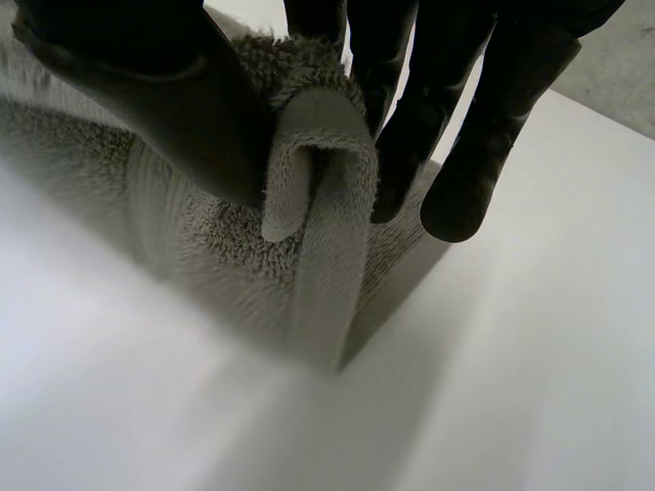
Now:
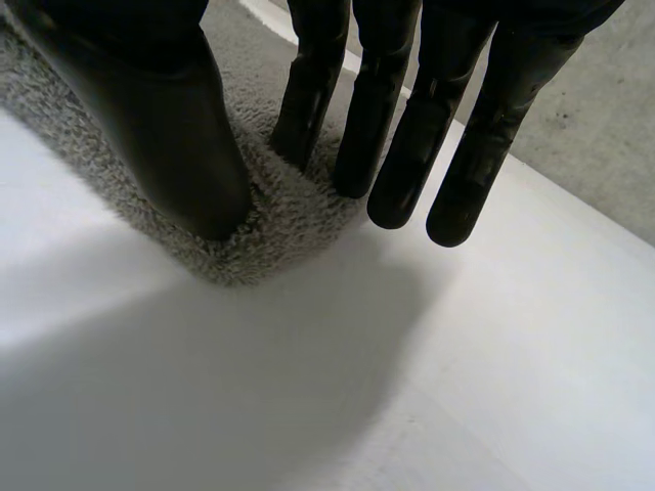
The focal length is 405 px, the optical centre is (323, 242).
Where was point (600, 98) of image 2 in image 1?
out of view
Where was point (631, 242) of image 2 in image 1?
[554, 104]
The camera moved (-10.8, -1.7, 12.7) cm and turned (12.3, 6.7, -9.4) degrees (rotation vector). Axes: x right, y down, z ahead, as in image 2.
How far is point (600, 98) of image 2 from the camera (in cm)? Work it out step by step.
In image 1: out of view, so can't triangulate
Depth by eye ≈ 51.1 cm
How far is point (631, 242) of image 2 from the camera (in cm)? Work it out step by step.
In image 1: (554, 104)
Lens distortion: small
With the camera's turn undone = (554, 104) rotated by (-12.3, -6.7, 9.4) degrees = (498, 232)
Shift in x = 498 - 631 = -133 px
Pixels from centre = 498 - 323 = 175 px
Depth = (focal length × move right - pixels from centre × move ahead) / shift = (405 × (-10.8) - 175 × 12.7) / (-133) = (-4374 - 2222.5) / (-133) = -6596.5 / (-133) = 49.6 cm
